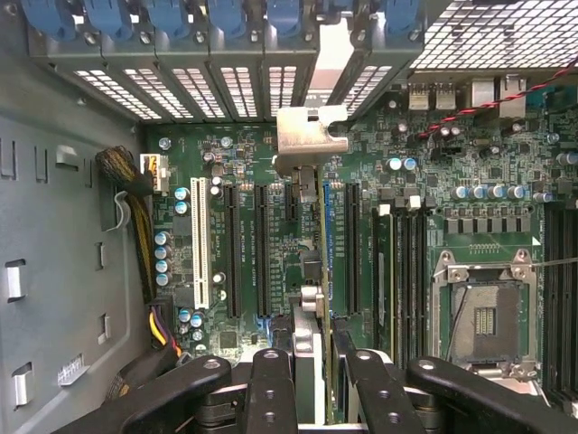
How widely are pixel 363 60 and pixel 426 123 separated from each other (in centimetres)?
11.9

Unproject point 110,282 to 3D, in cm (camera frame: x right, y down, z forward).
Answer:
(-9.8, 3.4, 19.6)

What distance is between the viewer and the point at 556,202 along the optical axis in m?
0.243

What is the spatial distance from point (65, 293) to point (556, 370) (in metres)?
0.315

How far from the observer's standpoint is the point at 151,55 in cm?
13.3

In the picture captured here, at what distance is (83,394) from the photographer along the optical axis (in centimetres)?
16.4

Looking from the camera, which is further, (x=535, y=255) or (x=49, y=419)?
(x=535, y=255)

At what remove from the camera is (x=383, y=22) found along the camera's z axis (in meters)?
0.130

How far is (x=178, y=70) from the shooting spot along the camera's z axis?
5.84 inches

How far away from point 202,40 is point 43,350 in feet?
0.441

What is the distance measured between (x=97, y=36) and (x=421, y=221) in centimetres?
20.7

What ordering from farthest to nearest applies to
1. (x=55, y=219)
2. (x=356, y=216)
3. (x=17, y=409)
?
(x=356, y=216), (x=55, y=219), (x=17, y=409)

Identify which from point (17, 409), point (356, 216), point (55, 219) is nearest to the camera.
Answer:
point (17, 409)

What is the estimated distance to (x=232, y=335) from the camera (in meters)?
0.244

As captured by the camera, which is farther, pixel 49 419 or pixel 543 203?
pixel 543 203

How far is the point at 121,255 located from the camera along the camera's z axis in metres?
0.210

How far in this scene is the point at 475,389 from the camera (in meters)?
0.089

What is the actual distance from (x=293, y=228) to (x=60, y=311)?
142 millimetres

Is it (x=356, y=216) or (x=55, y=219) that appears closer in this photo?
(x=55, y=219)

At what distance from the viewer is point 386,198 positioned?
241 millimetres

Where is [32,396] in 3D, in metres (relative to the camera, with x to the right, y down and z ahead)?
(-0.094, 0.065, 0.130)

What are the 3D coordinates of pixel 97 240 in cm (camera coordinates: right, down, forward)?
(-9.9, 1.0, 18.3)

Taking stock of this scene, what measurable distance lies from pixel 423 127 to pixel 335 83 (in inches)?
3.96
